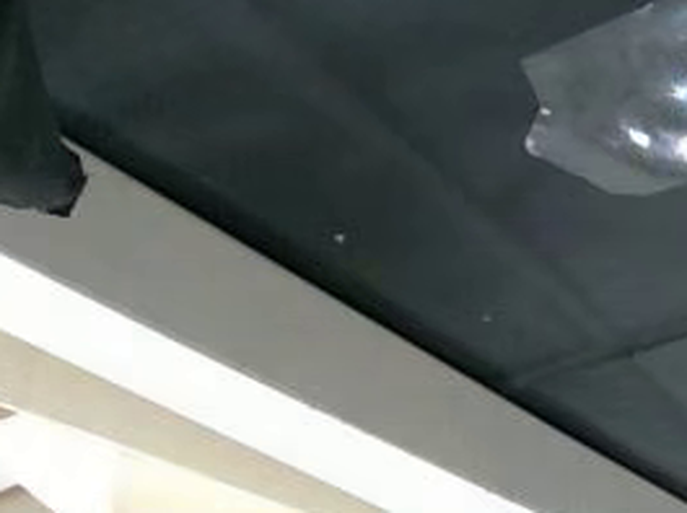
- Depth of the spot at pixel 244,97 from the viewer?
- Approximately 8.4 in.
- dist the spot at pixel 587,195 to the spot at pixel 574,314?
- Somewhere around 2.2 in.
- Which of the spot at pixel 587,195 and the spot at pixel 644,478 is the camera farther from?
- The spot at pixel 644,478, by depth.
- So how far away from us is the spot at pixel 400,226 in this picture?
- Around 9.9 in.
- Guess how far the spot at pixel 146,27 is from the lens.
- About 7.8 in.
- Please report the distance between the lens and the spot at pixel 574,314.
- Looks like 11.3 in.
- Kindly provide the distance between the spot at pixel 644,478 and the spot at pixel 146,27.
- ~10.5 in
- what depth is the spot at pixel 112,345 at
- Around 8.9 in.
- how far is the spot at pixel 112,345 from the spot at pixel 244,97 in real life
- It's about 2.3 in.
